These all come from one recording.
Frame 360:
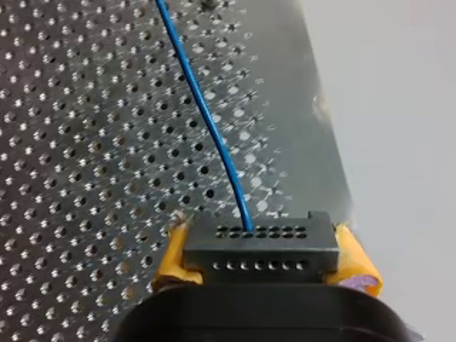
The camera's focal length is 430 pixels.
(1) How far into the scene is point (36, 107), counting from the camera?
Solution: Approximately 36.2 centimetres.
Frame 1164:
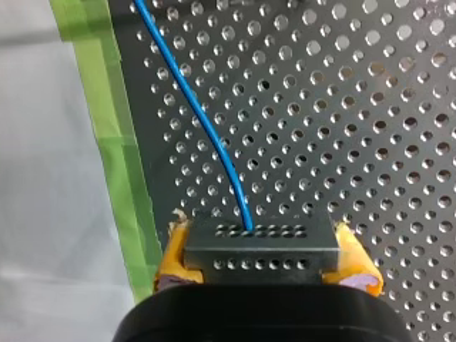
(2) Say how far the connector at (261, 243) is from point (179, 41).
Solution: They're about 25.5 centimetres apart.
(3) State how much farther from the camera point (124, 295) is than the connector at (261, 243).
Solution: Point (124, 295) is farther by 33.3 centimetres.
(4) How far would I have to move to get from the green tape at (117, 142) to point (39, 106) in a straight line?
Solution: That's roughly 8.4 centimetres.
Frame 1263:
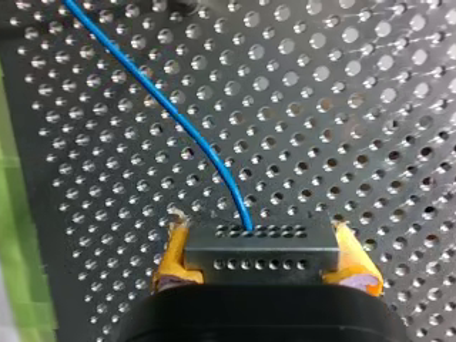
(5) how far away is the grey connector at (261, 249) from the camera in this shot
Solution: It's roughly 11.0 centimetres from the lens.
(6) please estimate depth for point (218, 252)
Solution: I'd estimate 11.1 centimetres.
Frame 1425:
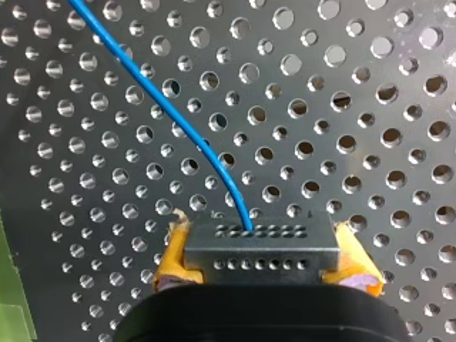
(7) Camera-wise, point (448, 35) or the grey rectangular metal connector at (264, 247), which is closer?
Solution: Looks like the grey rectangular metal connector at (264, 247).
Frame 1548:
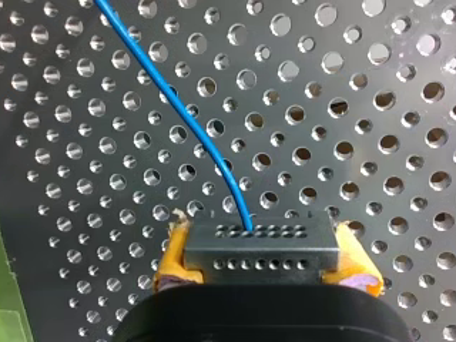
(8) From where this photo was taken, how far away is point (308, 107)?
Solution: Roughly 19.9 centimetres.
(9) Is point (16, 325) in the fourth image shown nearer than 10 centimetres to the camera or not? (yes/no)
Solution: No
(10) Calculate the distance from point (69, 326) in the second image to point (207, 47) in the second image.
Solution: It's about 36.2 centimetres.
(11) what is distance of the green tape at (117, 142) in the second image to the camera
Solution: About 38.3 centimetres from the camera.
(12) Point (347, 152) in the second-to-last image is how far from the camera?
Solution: Approximately 20.1 centimetres.
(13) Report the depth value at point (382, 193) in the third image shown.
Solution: Approximately 28.4 centimetres.
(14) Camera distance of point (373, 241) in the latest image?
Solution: Estimated at 20.7 centimetres.
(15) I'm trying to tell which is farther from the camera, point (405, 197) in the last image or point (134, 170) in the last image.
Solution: I'd go with point (134, 170) in the last image.
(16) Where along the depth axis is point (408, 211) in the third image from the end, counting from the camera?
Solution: Estimated at 28.2 centimetres.
